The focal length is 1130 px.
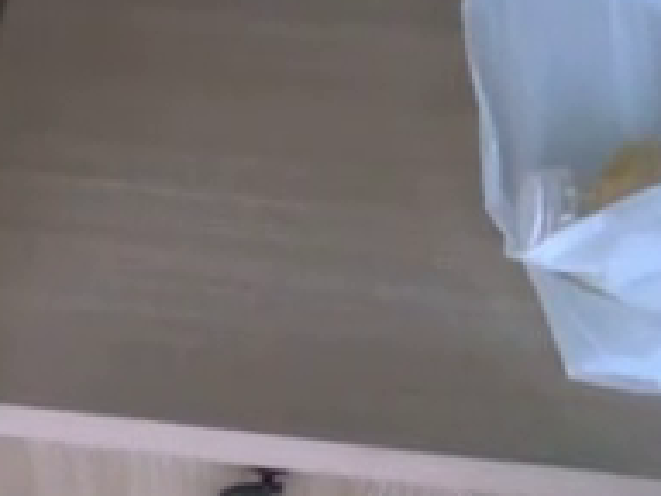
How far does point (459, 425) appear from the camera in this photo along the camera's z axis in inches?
19.10

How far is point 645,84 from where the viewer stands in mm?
606

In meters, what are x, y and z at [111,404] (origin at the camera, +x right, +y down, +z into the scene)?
(-0.092, 0.066, 0.472)

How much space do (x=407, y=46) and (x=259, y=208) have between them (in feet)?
0.461

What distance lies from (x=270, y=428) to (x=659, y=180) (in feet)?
0.626

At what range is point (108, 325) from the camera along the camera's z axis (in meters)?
0.498

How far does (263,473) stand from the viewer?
50.4 centimetres

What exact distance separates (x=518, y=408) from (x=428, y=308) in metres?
0.060

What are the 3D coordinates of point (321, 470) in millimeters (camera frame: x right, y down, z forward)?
(-5, 94, 483)

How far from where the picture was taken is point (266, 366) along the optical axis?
49.4 cm

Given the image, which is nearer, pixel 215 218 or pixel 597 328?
pixel 597 328

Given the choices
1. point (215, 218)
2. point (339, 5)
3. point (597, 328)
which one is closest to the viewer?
point (597, 328)

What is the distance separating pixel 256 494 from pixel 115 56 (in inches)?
9.67

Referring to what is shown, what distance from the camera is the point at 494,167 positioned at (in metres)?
0.545

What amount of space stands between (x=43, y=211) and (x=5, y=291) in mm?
49

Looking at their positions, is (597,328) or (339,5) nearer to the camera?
(597,328)

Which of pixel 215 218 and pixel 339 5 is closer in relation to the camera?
pixel 215 218

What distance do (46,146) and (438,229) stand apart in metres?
0.193

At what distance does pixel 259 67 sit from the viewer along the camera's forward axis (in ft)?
2.004

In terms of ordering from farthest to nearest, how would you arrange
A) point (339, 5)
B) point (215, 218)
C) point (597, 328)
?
point (339, 5)
point (215, 218)
point (597, 328)

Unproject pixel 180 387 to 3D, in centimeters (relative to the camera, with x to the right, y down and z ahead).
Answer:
(-6.5, 6.0, 48.2)

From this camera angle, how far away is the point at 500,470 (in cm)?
47.8

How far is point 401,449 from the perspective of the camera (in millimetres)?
475
